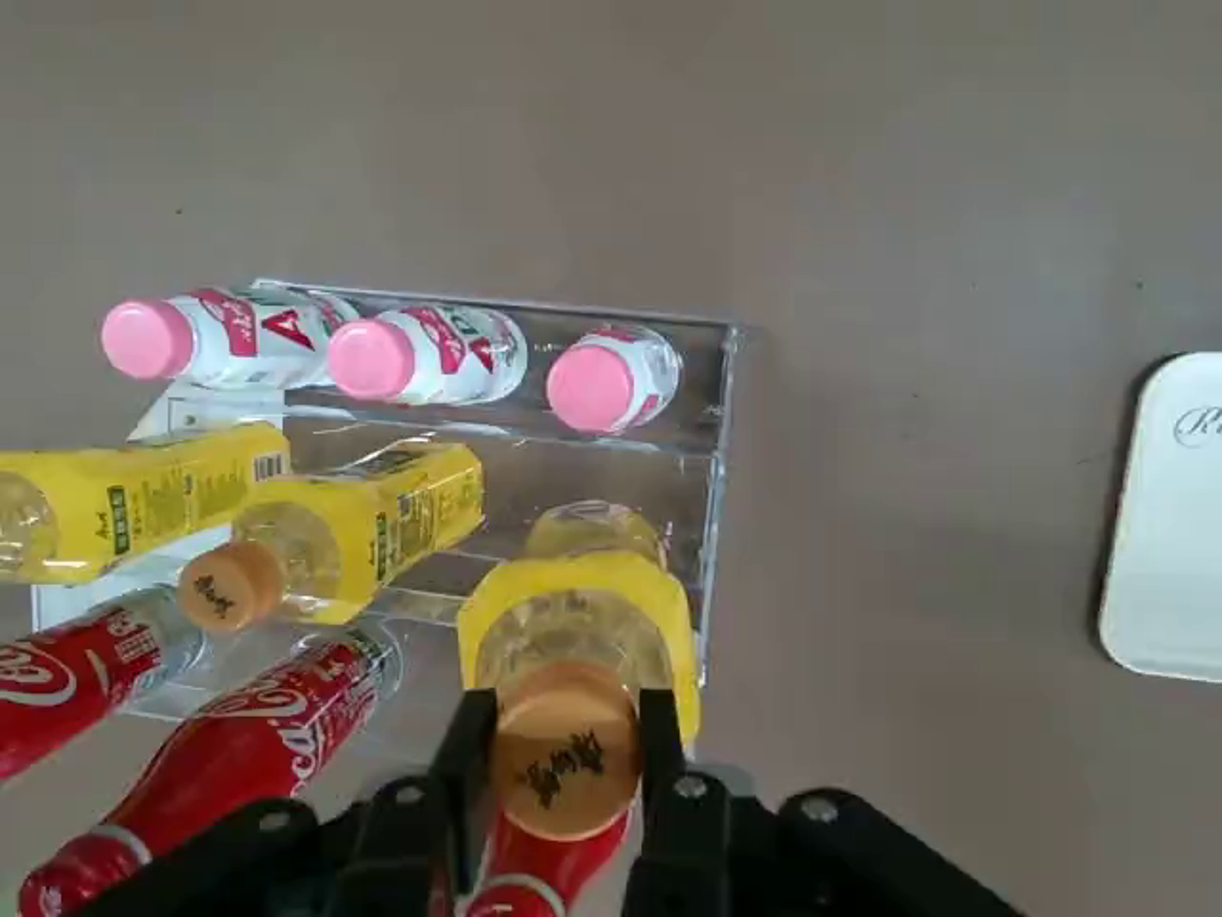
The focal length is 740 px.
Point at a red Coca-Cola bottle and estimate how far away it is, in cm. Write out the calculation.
Pixel: (69, 673)
Opposite edges: (54, 629), (106, 714)
Size in the image = √((106 - 54)² + (714 - 629)²) = 100 px
Real size ≈ 4.3 cm
Depth = focal length · real size / size in the image = 740 · 4.3 / 100 = 31.8 cm
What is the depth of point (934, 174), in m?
0.490
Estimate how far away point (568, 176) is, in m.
0.525
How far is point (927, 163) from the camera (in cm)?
49.0
